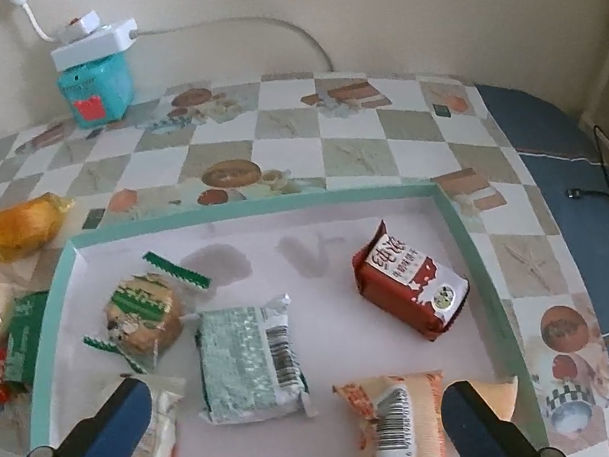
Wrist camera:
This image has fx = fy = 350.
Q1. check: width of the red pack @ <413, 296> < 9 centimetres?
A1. Yes.

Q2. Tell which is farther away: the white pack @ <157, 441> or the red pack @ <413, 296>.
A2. The red pack.

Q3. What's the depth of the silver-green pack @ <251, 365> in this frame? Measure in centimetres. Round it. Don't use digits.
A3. Eighteen centimetres.

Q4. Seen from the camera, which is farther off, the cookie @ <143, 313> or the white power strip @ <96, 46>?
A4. The white power strip.

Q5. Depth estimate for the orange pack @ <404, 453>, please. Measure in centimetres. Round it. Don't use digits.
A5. Fourteen centimetres.

